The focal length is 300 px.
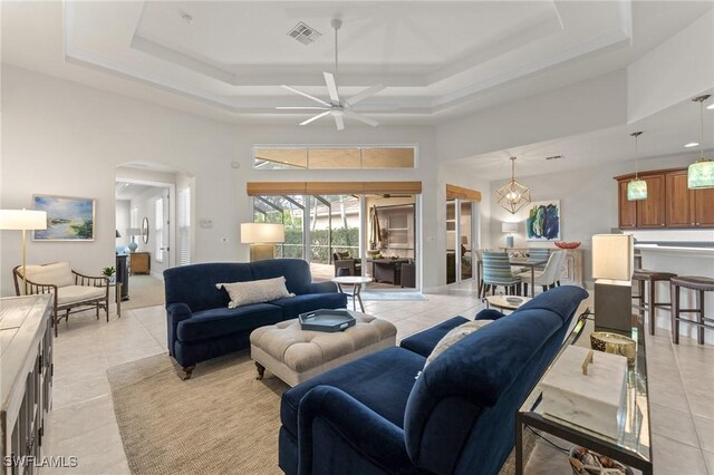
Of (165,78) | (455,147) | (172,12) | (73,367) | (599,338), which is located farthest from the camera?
(455,147)

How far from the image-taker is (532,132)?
5121 millimetres

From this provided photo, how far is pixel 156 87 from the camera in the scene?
4.73 meters

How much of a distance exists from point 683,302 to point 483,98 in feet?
12.9

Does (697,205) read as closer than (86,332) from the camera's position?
No

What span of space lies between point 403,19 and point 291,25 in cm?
136

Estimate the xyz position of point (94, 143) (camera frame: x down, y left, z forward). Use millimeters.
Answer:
(-1464, 4080, 4711)

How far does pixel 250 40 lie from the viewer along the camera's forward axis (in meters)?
4.02

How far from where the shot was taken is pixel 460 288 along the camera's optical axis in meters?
7.00

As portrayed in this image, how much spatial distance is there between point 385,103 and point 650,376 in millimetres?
5176

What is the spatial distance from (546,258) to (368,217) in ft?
12.7

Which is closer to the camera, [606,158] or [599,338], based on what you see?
[599,338]

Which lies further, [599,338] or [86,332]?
[86,332]

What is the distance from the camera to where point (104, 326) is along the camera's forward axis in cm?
412

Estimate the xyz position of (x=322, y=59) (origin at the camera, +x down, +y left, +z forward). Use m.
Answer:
(-2.65, 0.51, 4.51)

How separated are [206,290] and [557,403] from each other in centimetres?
319

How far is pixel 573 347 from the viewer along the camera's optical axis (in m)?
1.38

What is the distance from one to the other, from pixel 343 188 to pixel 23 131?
477 centimetres

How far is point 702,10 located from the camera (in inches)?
123

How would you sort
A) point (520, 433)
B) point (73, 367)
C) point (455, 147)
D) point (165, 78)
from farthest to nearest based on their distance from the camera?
point (455, 147) → point (165, 78) → point (73, 367) → point (520, 433)

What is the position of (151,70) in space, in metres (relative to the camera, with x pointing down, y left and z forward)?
(-2.51, 3.09, 4.56)

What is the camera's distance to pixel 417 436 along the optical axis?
3.15ft

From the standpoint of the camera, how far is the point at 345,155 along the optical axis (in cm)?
635
